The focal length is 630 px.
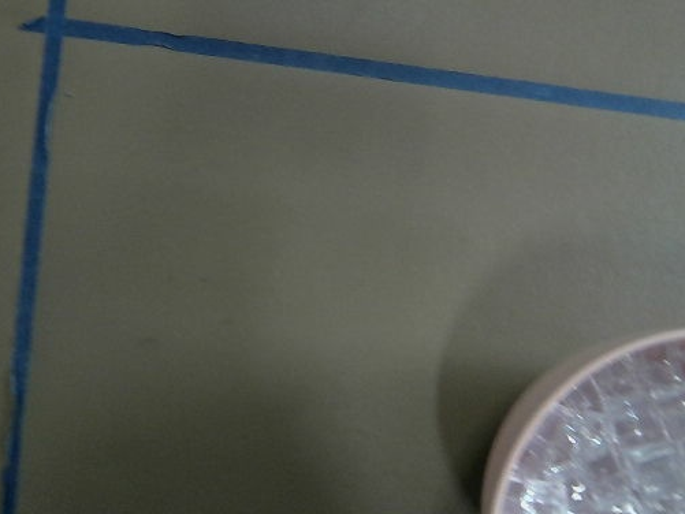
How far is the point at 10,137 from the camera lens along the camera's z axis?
364mm

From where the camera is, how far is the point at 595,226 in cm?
38.0

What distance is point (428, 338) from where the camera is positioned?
1.247 feet

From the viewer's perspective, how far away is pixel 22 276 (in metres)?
0.368

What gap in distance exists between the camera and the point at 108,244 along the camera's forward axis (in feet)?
1.212

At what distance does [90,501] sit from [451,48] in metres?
0.344

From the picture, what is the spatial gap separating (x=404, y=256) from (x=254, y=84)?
13.4 cm

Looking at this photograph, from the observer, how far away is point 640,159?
0.379m

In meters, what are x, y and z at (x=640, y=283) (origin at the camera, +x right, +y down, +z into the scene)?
(0.180, 0.016, 0.383)

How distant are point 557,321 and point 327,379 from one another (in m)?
0.143

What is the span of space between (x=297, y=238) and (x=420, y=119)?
0.101m

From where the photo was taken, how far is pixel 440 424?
383 mm

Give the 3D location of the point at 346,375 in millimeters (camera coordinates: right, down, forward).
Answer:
(2, 71, 380)

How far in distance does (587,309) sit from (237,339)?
0.692 feet

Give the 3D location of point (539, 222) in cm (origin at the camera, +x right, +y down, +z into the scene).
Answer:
(11.8, -2.1, 37.9)

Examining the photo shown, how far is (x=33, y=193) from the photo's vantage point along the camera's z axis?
366mm

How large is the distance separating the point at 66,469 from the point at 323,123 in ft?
0.839

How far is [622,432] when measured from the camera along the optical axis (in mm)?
333
